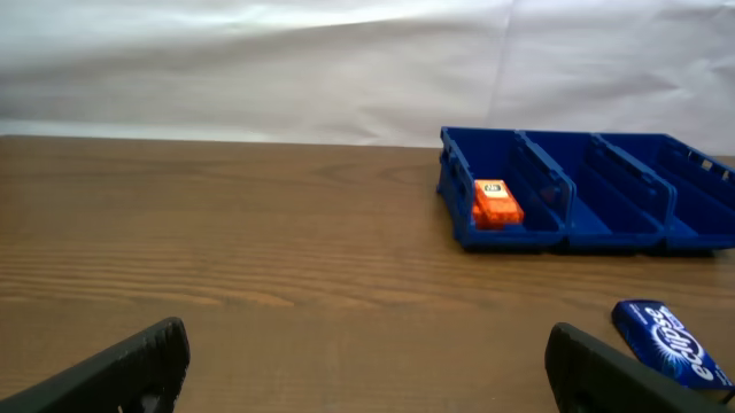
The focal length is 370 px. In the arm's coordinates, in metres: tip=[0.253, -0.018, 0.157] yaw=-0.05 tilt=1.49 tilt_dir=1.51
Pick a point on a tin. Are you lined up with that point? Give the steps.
Tin: at (670, 342)
Spot straight below the gripper: below the image
Offset right in the image: about 0.223 m
Offset up in the image: about 0.127 m
Image right, in the arm's axes = (cos(yaw), sin(yaw)) = (cos(-0.05), sin(-0.05)) = (0.999, -0.050)
Image up, in the arm's axes = (-sin(yaw), cos(yaw)) = (0.050, 0.999)
Move = offset right * image right + offset up * image up = 0.223 * (0.999, -0.050) + 0.127 * (0.050, 0.999) = (0.229, 0.116) m
New position = tip + move = (0.253, -0.018) + (0.229, 0.116) = (0.482, 0.098) m
Length of the move = sqrt(0.229^2 + 0.116^2) = 0.257 m
Lined up (within 0.02 m)? 0.257 >= 0.02, so no
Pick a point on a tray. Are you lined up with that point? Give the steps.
Tray: at (592, 234)
Spot straight below the gripper: below the image
Offset right in the image: about 0.219 m
Offset up in the image: about 0.246 m
Image right, in the arm's axes = (cos(yaw), sin(yaw)) = (cos(-0.05), sin(-0.05)) = (0.999, -0.050)
Image up, in the arm's axes = (-sin(yaw), cos(yaw)) = (0.050, 0.999)
Move = offset right * image right + offset up * image up = 0.219 * (0.999, -0.050) + 0.246 * (0.050, 0.999) = (0.231, 0.235) m
New position = tip + move = (0.253, -0.018) + (0.231, 0.235) = (0.484, 0.217) m
Length of the move = sqrt(0.231^2 + 0.235^2) = 0.330 m
Lined up (within 0.02 m)? 0.330 >= 0.02, so no
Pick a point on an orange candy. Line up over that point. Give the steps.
Orange candy: at (495, 203)
Spot straight below the gripper: below the image
Offset right in the image: about 0.129 m
Offset up in the image: about 0.275 m
Image right, in the arm's axes = (cos(yaw), sin(yaw)) = (cos(-0.05), sin(-0.05)) = (0.999, -0.050)
Image up, in the arm's axes = (-sin(yaw), cos(yaw)) = (0.050, 0.999)
Move = offset right * image right + offset up * image up = 0.129 * (0.999, -0.050) + 0.275 * (0.050, 0.999) = (0.143, 0.268) m
New position = tip + move = (0.253, -0.018) + (0.143, 0.268) = (0.396, 0.250) m
Length of the move = sqrt(0.143^2 + 0.268^2) = 0.304 m
Lined up before moving (within 0.02 m)? 0.304 >= 0.02, so no
